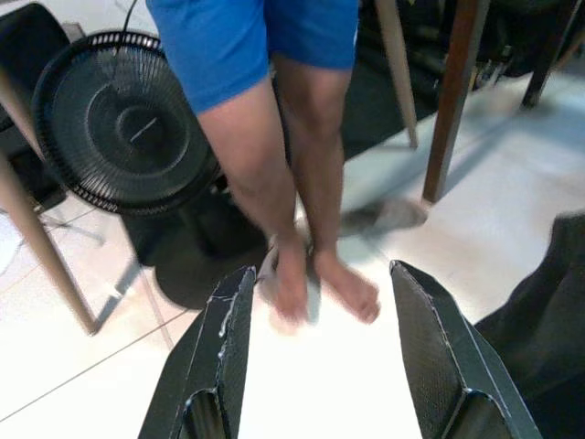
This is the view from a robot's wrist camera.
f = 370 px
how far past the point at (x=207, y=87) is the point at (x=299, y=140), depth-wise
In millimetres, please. Around 211 millimeters, I think.
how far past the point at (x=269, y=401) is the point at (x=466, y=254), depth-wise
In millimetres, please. Around 163 millimeters, I think.
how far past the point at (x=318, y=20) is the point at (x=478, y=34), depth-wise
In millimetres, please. Around 171 millimeters, I think.
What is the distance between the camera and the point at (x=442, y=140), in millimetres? Maybe 861 millimeters.
